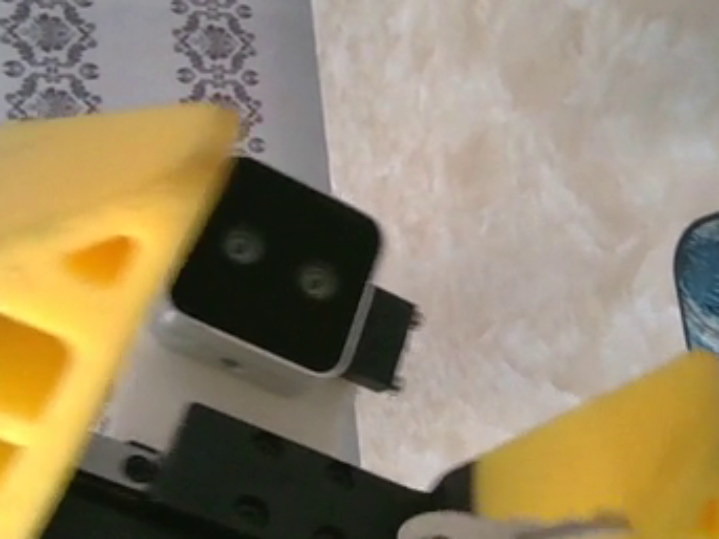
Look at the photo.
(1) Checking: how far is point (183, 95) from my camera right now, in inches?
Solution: 27.7
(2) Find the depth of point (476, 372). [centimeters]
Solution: 48.2
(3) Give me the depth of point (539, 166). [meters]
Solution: 0.412
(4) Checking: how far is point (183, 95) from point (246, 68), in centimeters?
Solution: 6.1
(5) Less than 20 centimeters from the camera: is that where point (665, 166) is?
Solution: no
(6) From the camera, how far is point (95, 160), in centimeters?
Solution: 8.7
